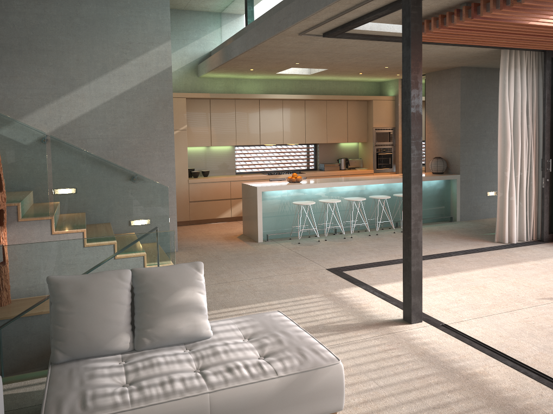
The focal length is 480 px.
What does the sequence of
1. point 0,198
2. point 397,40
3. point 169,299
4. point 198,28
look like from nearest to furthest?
point 169,299 < point 0,198 < point 397,40 < point 198,28

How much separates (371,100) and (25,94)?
23.2 feet

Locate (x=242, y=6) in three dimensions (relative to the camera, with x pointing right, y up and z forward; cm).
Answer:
(-61, 362, 836)

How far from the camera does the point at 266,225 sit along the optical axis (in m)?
7.96

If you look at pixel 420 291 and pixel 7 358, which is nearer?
pixel 7 358

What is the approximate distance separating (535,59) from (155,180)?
6.07 m

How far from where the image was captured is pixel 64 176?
5349 mm

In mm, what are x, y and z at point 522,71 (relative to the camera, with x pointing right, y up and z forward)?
(3717, 2054, 7100)

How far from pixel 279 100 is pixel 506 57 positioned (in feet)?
14.8

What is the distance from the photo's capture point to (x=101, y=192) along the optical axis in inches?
217

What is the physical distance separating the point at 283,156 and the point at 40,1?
19.3 ft

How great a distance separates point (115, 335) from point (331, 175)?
7934 mm

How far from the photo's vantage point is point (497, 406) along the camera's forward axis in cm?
307

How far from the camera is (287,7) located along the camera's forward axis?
5.35m

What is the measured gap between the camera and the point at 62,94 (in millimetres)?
6411

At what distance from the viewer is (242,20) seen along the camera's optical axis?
845cm

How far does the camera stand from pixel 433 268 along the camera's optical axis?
617 cm

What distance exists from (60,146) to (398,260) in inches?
175

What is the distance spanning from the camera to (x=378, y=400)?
317 cm

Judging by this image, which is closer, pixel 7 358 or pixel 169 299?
pixel 169 299

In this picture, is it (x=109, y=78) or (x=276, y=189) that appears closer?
(x=109, y=78)

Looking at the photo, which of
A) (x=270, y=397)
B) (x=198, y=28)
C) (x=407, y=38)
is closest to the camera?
(x=270, y=397)

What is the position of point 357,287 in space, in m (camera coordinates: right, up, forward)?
(0.90, -0.89, 5.42)
